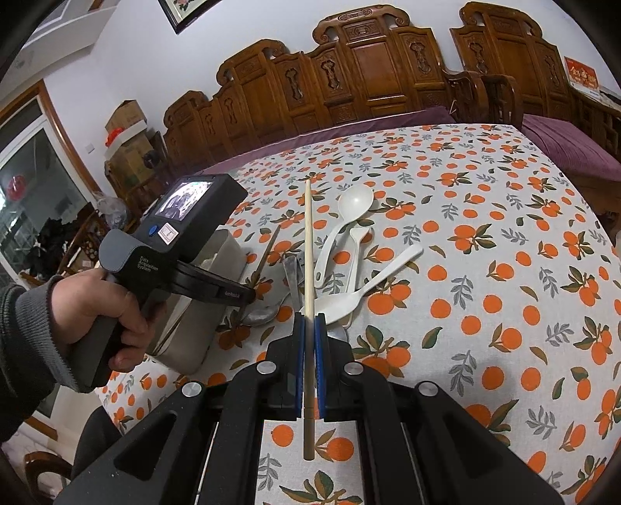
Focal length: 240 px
Question: I'd like to know which is nearer the camera: the pale wooden chopstick near (309, 249) or point (452, 110).
Answer: pale wooden chopstick near (309, 249)

Question: Point (229, 142) and point (285, 196): which one is nearer to the camera?
Answer: point (285, 196)

Question: Is point (384, 126) or is point (313, 172) the farther one from the camera?
Answer: point (384, 126)

Question: Say the depth of point (326, 397). (Unit: meters) Digits only.
Answer: 0.069

